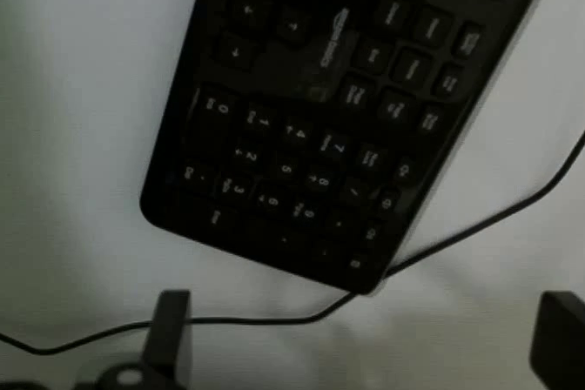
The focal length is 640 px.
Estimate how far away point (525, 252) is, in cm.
36.0
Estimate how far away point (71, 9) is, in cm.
29.1
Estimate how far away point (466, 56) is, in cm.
28.0
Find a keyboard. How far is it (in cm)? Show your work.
Pixel: (353, 27)
Edge pixels: (189, 27), (470, 117)
Size in pixels = sqrt((470 - 189)^2 + (117 - 27)^2) = 295 px
Physical size ≈ 13.6 cm
Distance from the camera = focal length * physical size / size in pixels = 640 * 13.6 / 295 = 29.5 cm
